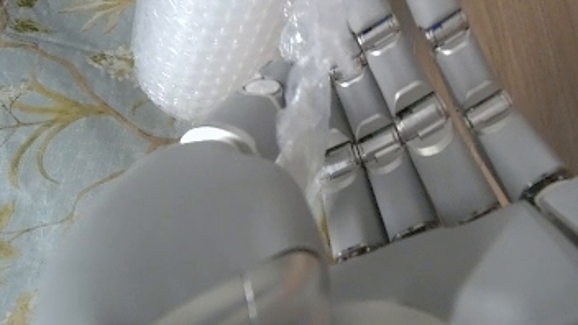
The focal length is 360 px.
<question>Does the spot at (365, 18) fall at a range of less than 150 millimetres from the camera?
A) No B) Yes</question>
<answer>B</answer>
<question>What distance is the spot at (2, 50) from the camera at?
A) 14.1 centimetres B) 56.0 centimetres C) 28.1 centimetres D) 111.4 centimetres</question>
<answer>B</answer>
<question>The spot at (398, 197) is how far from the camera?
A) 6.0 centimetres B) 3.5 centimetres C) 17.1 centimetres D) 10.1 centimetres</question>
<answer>D</answer>
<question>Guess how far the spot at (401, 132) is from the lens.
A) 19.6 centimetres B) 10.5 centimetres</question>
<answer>B</answer>
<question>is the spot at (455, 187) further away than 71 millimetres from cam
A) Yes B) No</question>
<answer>A</answer>
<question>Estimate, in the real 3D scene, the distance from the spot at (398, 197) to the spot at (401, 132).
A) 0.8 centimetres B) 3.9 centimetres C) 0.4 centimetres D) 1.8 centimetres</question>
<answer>D</answer>
